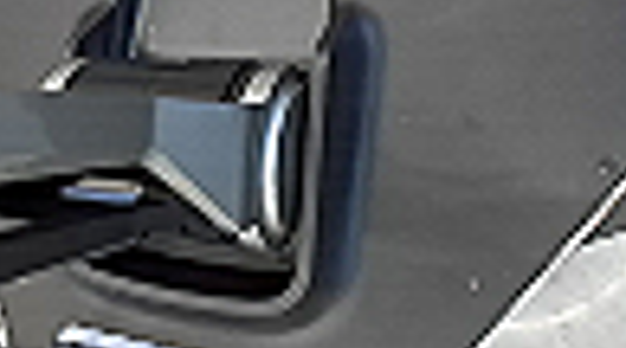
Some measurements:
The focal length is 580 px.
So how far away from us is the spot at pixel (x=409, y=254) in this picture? 38.6 centimetres or so.
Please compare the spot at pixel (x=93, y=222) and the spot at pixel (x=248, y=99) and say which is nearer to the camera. The spot at pixel (x=93, y=222) is closer to the camera.
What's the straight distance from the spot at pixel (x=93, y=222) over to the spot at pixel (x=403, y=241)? Approximately 20.4 centimetres.
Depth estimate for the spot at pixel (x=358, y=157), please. Roughly 38.8 centimetres from the viewpoint.
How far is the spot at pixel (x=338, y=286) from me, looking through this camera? It's 39.8 centimetres away.
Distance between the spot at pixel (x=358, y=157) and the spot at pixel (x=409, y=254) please Around 7.2 centimetres, point to point.
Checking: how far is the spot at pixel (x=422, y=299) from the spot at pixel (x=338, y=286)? The distance is about 5.6 centimetres.
